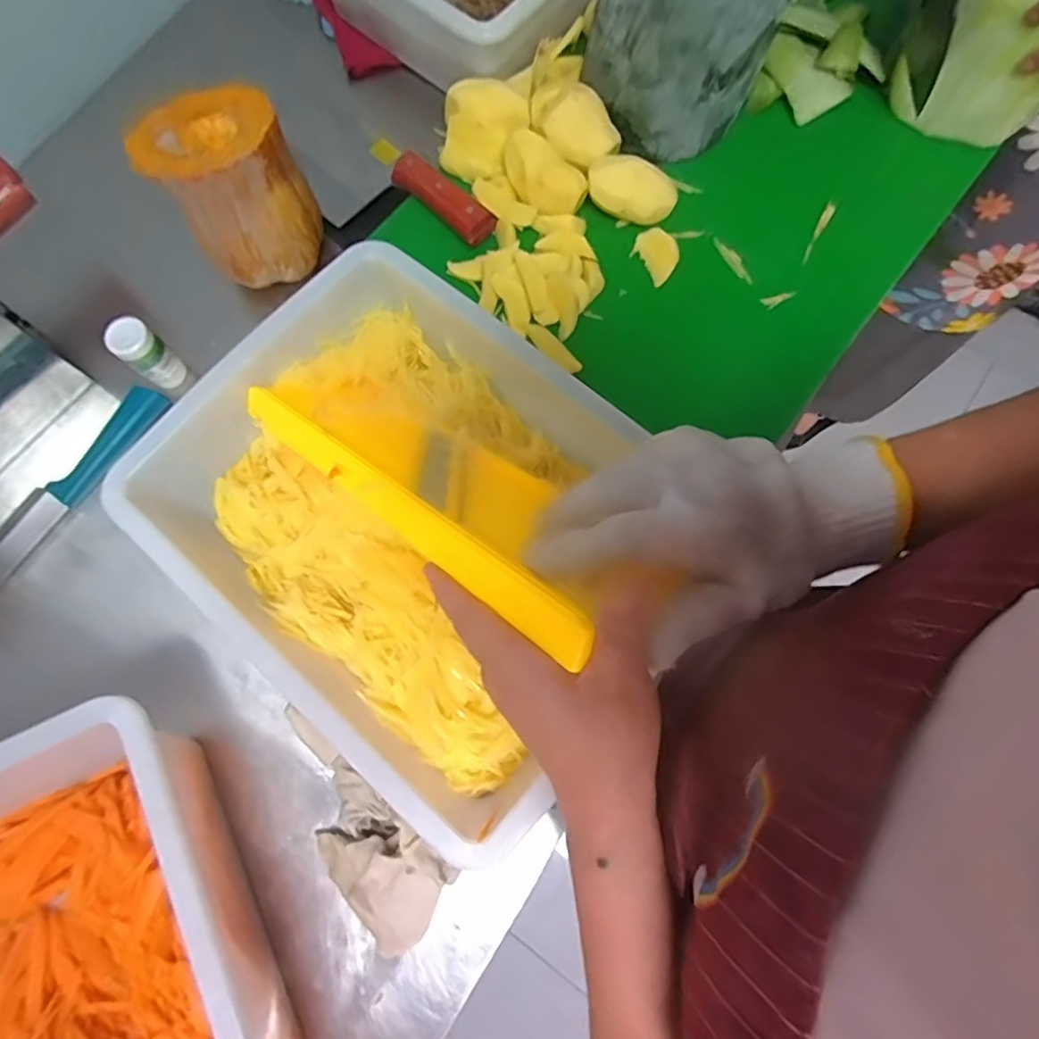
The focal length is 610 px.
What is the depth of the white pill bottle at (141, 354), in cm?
53.2
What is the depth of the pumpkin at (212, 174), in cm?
53.0
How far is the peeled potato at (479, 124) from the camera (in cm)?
57.9
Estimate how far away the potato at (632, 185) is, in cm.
55.4
